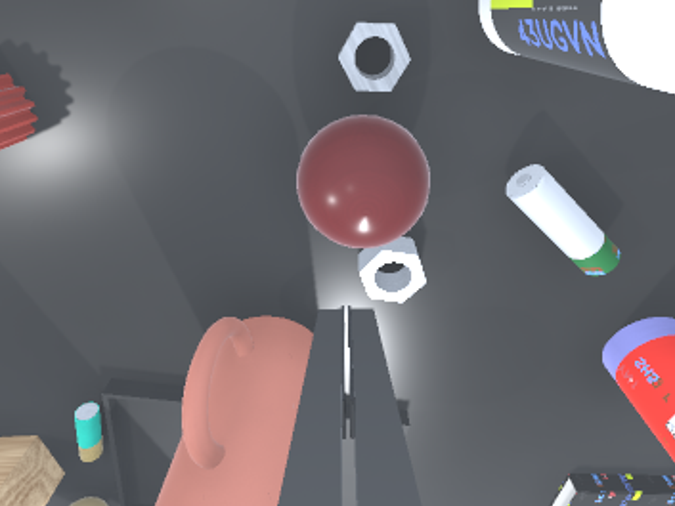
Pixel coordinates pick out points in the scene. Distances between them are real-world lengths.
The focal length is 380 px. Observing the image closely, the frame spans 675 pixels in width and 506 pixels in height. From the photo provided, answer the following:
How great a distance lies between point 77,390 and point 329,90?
0.888ft

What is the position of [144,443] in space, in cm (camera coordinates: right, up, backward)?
(-14.5, -14.3, -31.4)

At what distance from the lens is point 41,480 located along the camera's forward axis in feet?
1.040

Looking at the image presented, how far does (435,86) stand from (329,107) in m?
0.049

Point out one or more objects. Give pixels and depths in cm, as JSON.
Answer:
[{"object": "mug", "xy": [241, 455], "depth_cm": 17.4}, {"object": "nut", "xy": [391, 281], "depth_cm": 21.6}, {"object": "battery", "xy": [563, 220], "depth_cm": 17.6}, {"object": "ball", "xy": [364, 182], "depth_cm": 13.2}]

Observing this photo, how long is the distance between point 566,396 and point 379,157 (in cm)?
25.6

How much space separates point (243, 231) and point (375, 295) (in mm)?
80

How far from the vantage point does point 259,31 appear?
0.500 ft

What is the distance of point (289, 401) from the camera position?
0.202 metres

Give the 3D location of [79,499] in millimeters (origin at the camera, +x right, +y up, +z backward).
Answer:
(-222, -210, -365)

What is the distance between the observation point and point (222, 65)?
161 mm

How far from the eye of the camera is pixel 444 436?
1.020 ft

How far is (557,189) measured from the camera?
17.1 cm

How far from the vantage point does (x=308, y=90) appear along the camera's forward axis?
0.165 meters

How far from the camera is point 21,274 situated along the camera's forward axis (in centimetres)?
22.8
